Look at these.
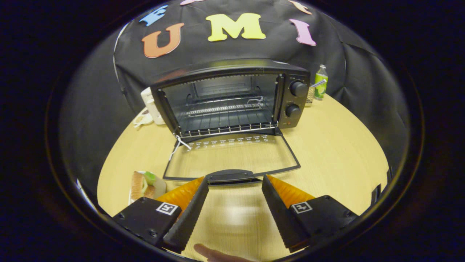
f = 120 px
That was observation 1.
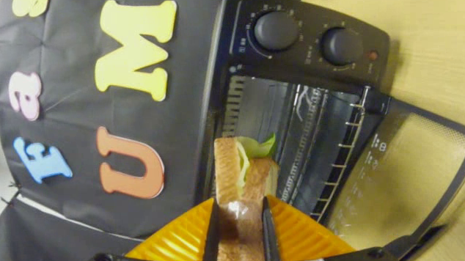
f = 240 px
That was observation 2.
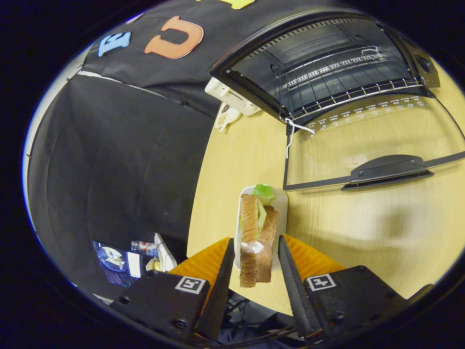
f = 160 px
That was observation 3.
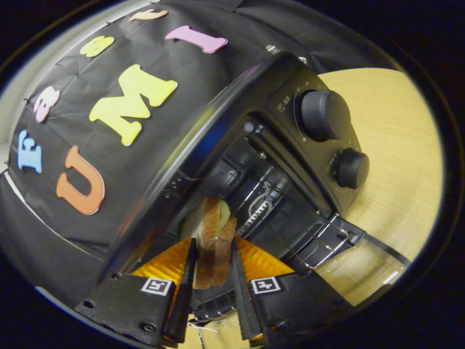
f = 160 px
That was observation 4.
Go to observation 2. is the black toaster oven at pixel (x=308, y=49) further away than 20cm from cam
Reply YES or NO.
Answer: NO.
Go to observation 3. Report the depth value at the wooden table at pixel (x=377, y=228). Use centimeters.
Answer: That's 10.2cm.
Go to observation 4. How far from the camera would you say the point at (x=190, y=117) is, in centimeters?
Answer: 52.2cm from the camera.
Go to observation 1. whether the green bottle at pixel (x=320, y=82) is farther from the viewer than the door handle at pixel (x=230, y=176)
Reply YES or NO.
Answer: YES.
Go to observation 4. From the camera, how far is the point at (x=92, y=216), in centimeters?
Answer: It's about 48.8cm away.
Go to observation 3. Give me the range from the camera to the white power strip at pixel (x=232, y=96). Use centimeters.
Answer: Roughly 31.2cm from the viewpoint.
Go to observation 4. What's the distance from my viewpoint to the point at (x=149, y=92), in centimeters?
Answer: Somewhere near 48.4cm.
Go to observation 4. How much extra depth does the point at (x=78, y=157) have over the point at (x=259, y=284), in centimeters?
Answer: 39.3cm, approximately.
